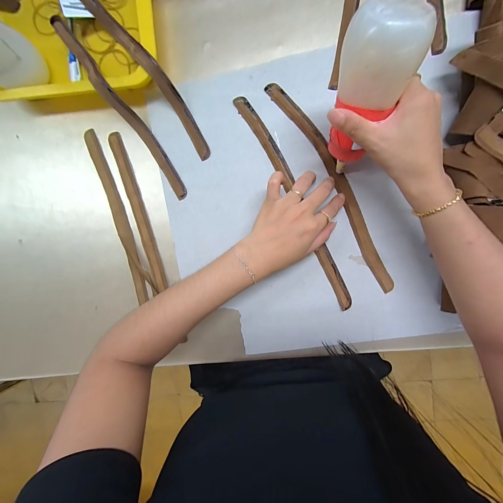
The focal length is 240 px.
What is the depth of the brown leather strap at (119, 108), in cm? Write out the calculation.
Opposite edges: (51, 16), (186, 194)
Physical size ~ 30.8 cm
Size in the image = sqrt((186 - 51)**2 + (194 - 16)**2) = 223 px
Distance from the camera = focal length * physical size / size in the image = 240 * 30.8 / 223 = 33.1 cm
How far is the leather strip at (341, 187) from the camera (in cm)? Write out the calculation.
Opposite edges: (274, 82), (394, 286)
Physical size ~ 32.2 cm
Size in the image = sqrt((394 - 274)**2 + (286 - 82)**2) = 237 px
Distance from the camera = focal length * physical size / size in the image = 240 * 32.2 / 237 = 32.6 cm
